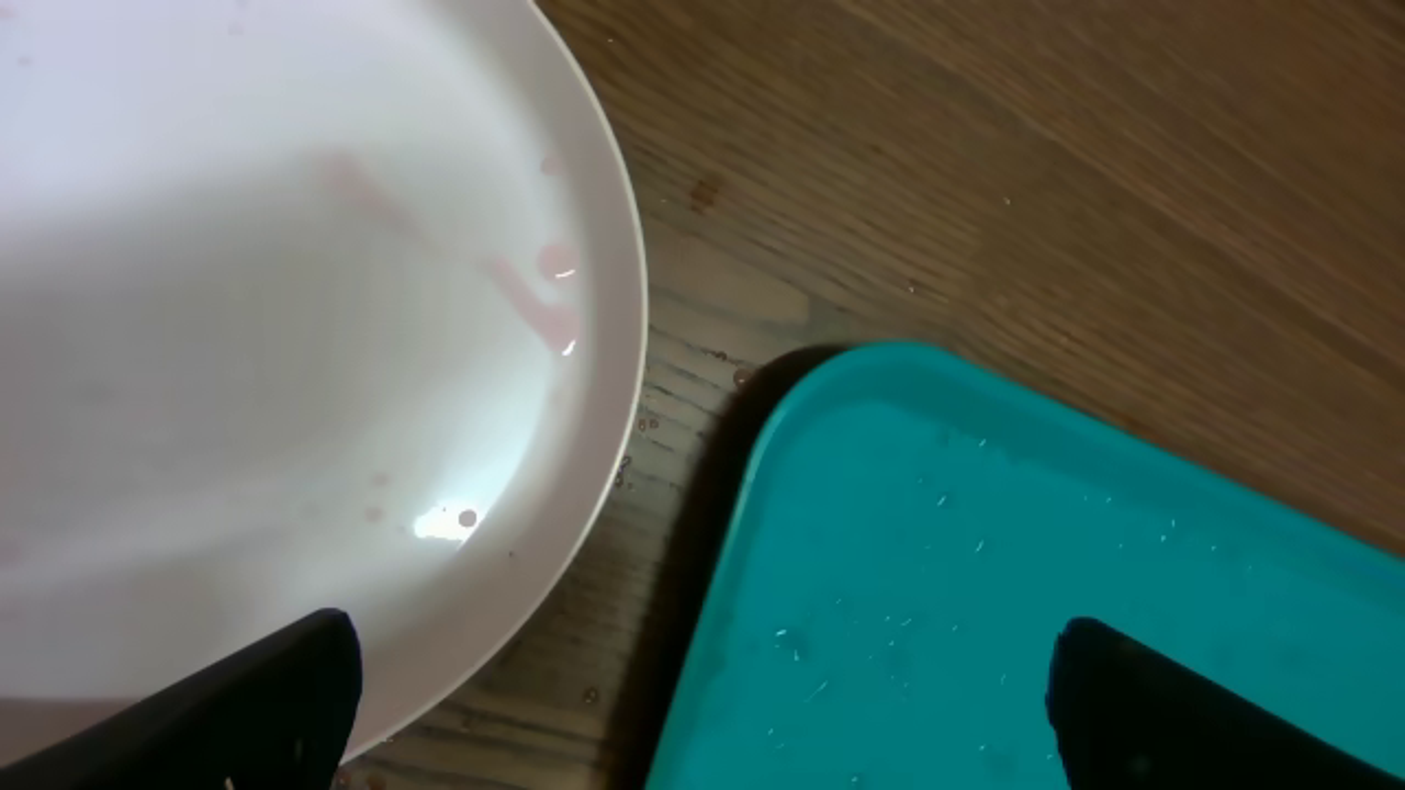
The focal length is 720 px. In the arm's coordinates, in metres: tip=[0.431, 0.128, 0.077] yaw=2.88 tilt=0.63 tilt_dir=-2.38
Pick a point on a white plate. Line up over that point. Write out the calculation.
White plate: pixel (264, 330)
Where the gripper would land: (576, 556)
Error right in the picture ≈ -0.070 m
Error up in the picture ≈ 0.052 m
Picture right, in the arm's axes = (cos(yaw), sin(yaw)) = (cos(2.88), sin(2.88)) = (-0.966, 0.259)
Picture up, in the arm's axes = (-sin(yaw), cos(yaw)) = (-0.259, -0.966)
Move = error right × picture right + error up × picture up = -0.070 × (-0.966, 0.259) + 0.052 × (-0.259, -0.966) = (0.054, -0.068) m
New position = tip + move = (0.431, 0.128) + (0.054, -0.068) = (0.485, 0.060) m
Distance to move = √(0.054² + (-0.068)²) = 0.087 m
Lined up to begin with (within 0.02 m)? 0.087 ≥ 0.02, so no
